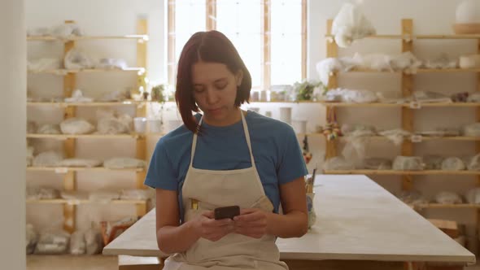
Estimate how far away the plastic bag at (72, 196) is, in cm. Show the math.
Opposite edges: (60, 194), (88, 196)
Actual span: about 27.1 cm
Span in the image = sqrt((88 - 60)^2 + (196 - 194)^2) = 28 px
Focal length: about 620 px
Depth = focal length * actual span / span in the image = 620 * 27.1 / 28 = 600.1 cm
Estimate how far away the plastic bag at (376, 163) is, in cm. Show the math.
Opposite edges: (364, 163), (391, 164)
Actual span: about 25.4 cm
Span in the image = sqrt((391 - 364)^2 + (164 - 163)^2) = 27 px
Depth = focal length * actual span / span in the image = 620 * 25.4 / 27 = 583.3 cm
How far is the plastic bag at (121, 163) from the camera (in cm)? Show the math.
Opposite edges: (102, 163), (145, 162)
Actual span: about 39.4 cm
Span in the image = sqrt((145 - 102)^2 + (163 - 162)^2) = 43 px
Depth = focal length * actual span / span in the image = 620 * 39.4 / 43 = 568.1 cm
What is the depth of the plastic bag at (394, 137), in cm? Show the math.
Opposite edges: (380, 131), (401, 143)
Actual span: about 21.9 cm
Span in the image = sqrt((401 - 380)^2 + (143 - 131)^2) = 24 px
Depth = focal length * actual span / span in the image = 620 * 21.9 / 24 = 565.8 cm
